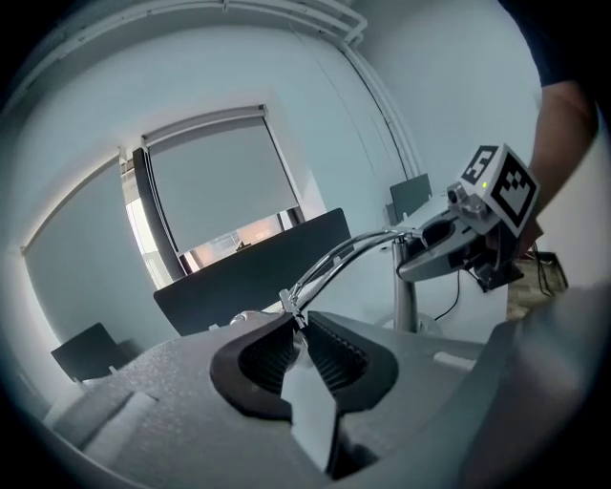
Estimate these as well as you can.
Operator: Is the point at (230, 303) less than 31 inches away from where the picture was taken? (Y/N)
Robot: Y
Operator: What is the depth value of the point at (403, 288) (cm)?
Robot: Approximately 16.8 centimetres.
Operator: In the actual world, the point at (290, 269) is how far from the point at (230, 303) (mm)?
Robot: roughly 249 millimetres
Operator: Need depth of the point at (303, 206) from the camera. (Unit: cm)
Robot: It's roughly 85.4 centimetres from the lens.
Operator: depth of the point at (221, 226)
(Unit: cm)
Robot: Close to 66.9 centimetres.
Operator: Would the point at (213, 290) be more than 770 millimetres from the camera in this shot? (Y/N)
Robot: N
